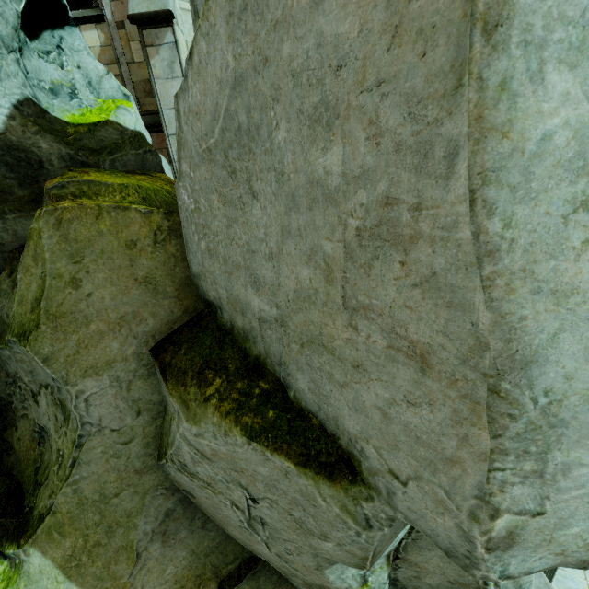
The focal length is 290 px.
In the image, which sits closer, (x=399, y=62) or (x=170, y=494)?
(x=399, y=62)

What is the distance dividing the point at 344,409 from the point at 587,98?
5.64ft

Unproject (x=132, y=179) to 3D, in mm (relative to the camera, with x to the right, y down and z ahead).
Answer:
(-2130, -1502, 3861)

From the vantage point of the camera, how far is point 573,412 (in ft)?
3.56

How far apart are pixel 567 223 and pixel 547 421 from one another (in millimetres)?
726

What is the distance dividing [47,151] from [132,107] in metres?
1.78

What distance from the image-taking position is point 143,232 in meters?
3.13

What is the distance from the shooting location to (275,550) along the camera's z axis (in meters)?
2.96

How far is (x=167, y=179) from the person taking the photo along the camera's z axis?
175 inches

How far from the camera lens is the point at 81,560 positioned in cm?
298

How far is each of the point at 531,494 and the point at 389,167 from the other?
4.86ft

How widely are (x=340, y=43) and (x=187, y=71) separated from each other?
1.40 m

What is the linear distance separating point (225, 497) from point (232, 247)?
2247 mm

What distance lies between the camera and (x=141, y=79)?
6945mm

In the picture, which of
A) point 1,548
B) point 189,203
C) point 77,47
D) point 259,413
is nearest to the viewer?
point 259,413

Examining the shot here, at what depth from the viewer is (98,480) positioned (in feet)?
9.97

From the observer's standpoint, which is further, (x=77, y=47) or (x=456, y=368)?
(x=77, y=47)

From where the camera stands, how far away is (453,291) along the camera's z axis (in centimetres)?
110

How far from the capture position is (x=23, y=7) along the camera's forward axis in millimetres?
3303

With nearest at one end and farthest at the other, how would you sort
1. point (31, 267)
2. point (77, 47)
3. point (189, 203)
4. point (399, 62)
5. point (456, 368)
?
point (399, 62)
point (456, 368)
point (189, 203)
point (31, 267)
point (77, 47)

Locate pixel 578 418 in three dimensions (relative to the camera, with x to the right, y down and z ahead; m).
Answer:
(1.05, 0.46, 1.09)

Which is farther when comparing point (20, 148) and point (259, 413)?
point (20, 148)

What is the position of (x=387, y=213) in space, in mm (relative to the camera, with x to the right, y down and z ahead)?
(376, -328, 1186)
